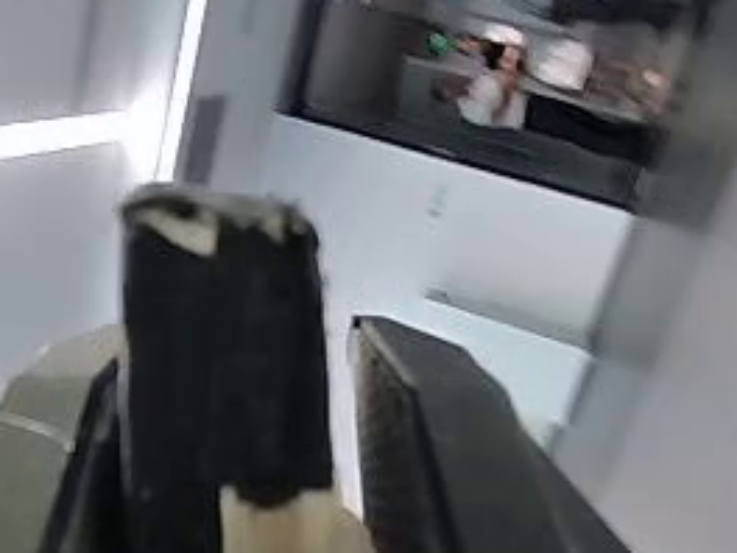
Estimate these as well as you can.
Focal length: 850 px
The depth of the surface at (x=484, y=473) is 6.9 centimetres.
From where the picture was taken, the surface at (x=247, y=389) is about 7.1 centimetres away.
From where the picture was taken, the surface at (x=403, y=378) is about 7.8 centimetres away.
